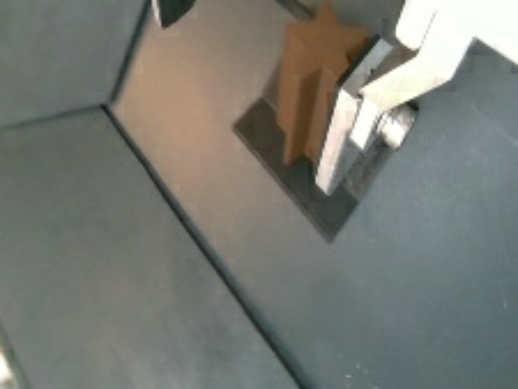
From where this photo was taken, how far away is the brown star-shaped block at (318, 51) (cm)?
roughly 22.9 centimetres
